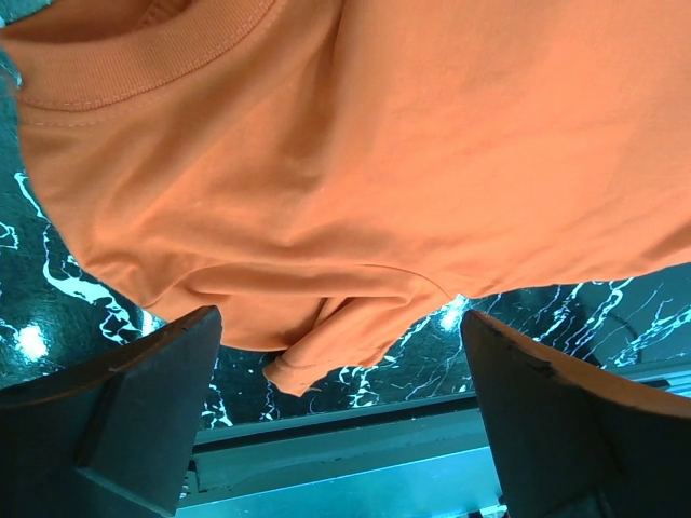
side offset from the fingertips to the orange t-shirt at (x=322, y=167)	1.0 cm left
the orange t-shirt offset from fingertips along pointing direction	7.9 cm
